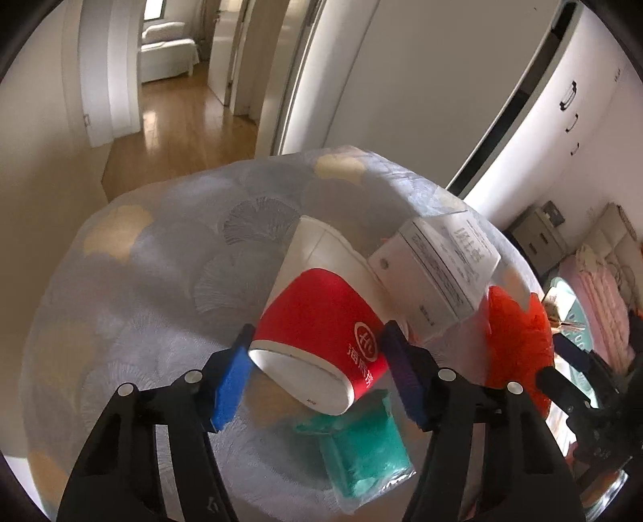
What's the front-to-back distance from the bench near column 133, row 289 to point column 328, row 172, relative to the camera, in cm? Number only. 9.2
quick q: the cup near column 322, row 321 under 6 centimetres from the cam? Return a boolean. False
What's the spatial distance between the cup near column 322, row 321 and the bench near column 133, row 289, in cm? Number only. 10.9
Please estimate how far point column 170, row 222 lies from point column 457, row 76. (Unit: cm) Number only. 66.8
From the camera's point of view, is point column 457, row 76 more than 20 centimetres away? Return a boolean. True
